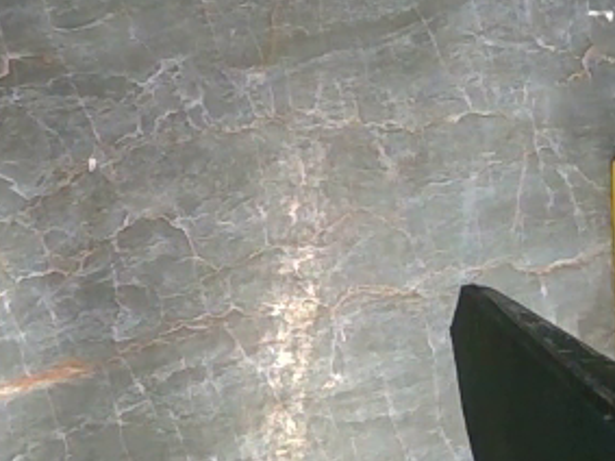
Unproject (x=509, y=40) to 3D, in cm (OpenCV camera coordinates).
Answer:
(6.5, -6.2, 31.0)

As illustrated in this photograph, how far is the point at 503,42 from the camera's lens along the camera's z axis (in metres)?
0.310

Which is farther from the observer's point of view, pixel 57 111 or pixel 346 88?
pixel 346 88

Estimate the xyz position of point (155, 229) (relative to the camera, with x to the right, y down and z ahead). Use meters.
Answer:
(-0.047, -0.001, 0.288)

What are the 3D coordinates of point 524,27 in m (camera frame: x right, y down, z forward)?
(0.070, -0.066, 0.311)

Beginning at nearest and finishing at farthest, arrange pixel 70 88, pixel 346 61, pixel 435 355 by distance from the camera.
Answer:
1. pixel 70 88
2. pixel 346 61
3. pixel 435 355

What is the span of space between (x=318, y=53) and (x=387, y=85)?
0.025 metres

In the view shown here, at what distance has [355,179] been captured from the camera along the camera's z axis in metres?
0.304

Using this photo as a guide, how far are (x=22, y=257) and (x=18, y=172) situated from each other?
0.026m

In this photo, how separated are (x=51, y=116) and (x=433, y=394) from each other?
0.519 ft

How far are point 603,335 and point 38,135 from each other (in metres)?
0.206

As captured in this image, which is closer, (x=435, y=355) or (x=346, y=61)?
(x=346, y=61)

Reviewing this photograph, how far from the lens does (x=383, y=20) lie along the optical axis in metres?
0.297

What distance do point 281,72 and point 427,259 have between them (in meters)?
0.080

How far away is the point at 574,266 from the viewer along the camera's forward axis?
0.334m

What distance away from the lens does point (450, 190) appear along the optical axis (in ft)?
1.033

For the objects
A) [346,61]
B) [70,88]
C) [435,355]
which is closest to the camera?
[70,88]

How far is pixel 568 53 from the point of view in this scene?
0.317 meters

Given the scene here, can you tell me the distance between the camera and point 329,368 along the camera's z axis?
31.4cm

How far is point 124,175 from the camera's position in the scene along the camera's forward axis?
0.282 m

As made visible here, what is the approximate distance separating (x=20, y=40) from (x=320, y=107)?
9.4 cm

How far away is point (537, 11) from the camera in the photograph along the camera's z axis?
31.1cm

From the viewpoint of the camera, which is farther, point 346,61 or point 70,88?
point 346,61
